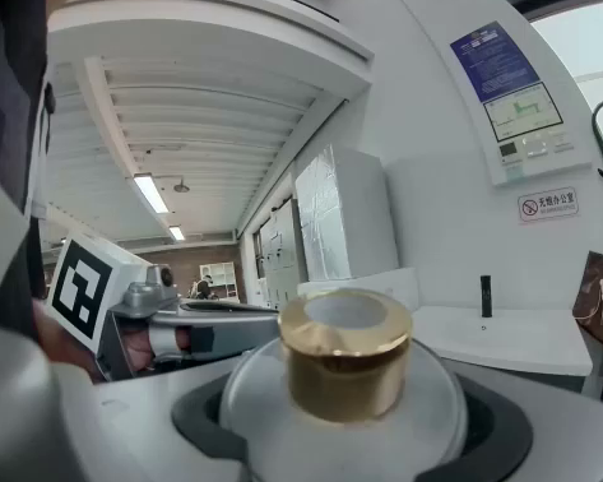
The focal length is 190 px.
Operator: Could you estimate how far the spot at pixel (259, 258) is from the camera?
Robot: About 3.95 m
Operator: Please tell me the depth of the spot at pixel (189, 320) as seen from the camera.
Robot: About 0.13 m
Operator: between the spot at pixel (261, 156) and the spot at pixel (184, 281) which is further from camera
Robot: The spot at pixel (184, 281)
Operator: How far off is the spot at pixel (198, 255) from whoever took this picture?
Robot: About 4.59 m
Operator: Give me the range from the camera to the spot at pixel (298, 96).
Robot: About 1.56 m
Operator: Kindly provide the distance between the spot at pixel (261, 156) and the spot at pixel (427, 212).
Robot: About 2.16 m
